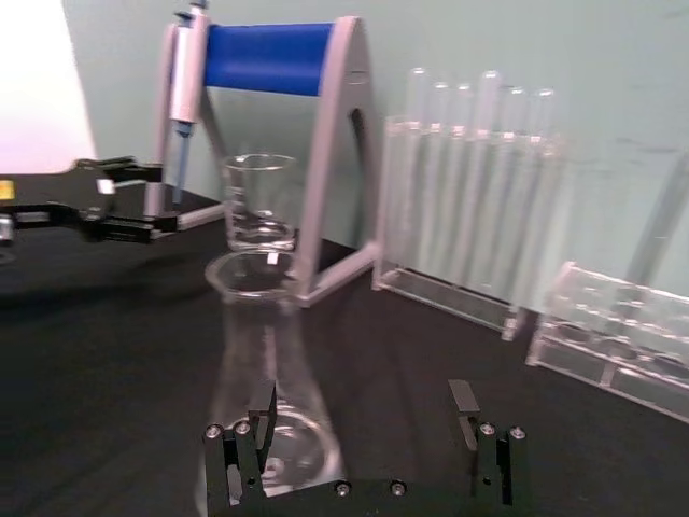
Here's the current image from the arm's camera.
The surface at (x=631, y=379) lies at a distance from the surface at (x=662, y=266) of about 4 in.
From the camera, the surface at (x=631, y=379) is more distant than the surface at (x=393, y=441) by 2 in.
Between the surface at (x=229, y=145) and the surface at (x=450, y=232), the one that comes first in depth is the surface at (x=450, y=232).
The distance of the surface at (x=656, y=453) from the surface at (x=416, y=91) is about 13 in.
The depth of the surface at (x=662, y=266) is 14 in.
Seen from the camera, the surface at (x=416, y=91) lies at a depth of 16 in.
